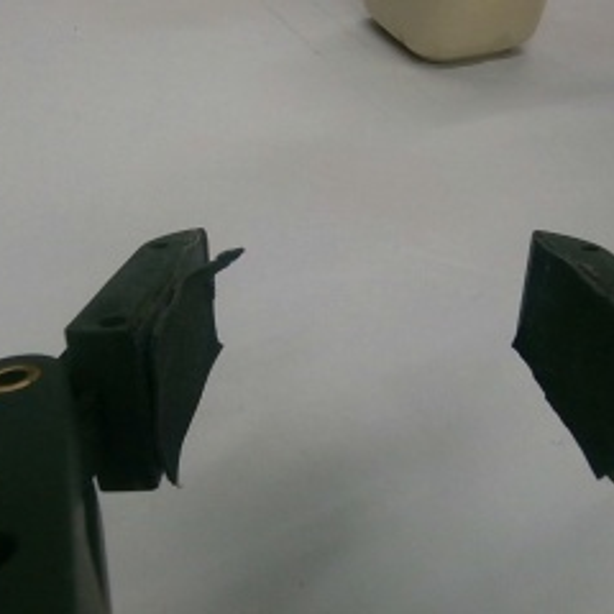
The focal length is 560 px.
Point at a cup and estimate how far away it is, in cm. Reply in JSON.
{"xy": [456, 29], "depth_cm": 27.0}
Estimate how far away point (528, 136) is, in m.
0.249
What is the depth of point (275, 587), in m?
0.119
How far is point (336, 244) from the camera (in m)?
0.192
